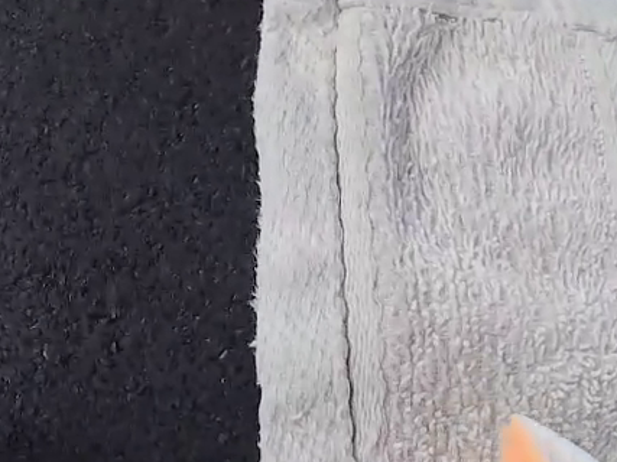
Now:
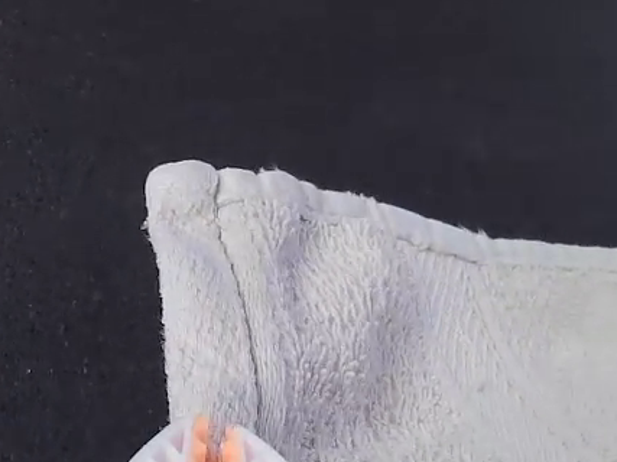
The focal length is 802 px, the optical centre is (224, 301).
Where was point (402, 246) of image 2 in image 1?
moved
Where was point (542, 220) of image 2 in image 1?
out of view
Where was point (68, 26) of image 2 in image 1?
out of view
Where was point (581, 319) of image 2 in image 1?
out of view
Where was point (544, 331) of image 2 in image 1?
out of view
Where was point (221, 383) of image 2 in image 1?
moved
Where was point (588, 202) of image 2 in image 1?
out of view
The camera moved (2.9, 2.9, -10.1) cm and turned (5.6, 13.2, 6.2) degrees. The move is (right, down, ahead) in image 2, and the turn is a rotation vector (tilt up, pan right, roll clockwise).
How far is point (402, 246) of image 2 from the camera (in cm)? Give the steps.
In image 1: it moved, so can't triangulate
Estimated depth ≈ 17.0 cm
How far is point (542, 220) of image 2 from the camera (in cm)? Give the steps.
In image 1: out of view, so can't triangulate
Estimated depth ≈ 25.0 cm
